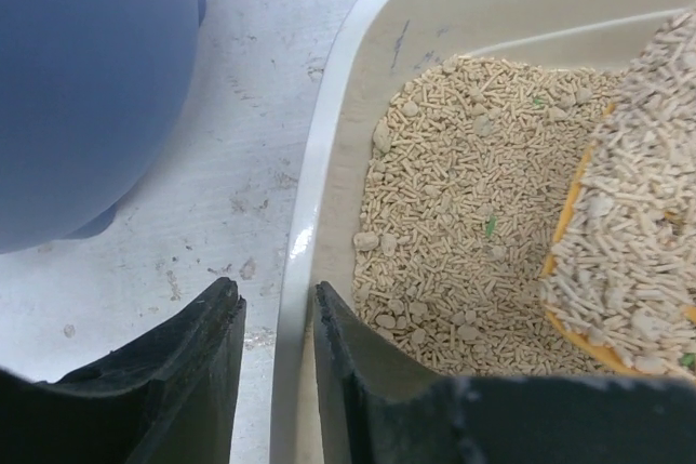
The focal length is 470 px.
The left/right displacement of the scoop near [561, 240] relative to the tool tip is 3 inches right.
